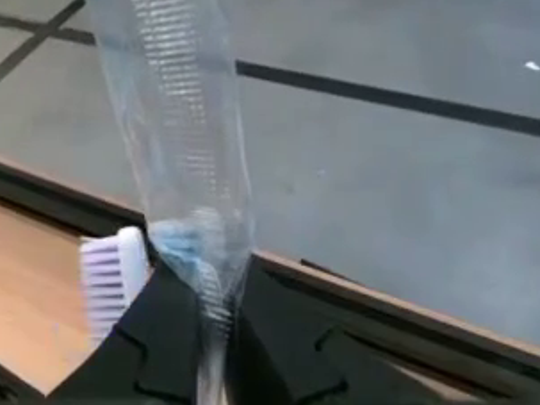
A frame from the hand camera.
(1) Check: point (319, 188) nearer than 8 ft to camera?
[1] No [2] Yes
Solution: [2] Yes
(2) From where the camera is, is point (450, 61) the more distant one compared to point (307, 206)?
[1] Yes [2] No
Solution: [1] Yes
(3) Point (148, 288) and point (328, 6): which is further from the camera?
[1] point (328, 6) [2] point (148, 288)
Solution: [1] point (328, 6)
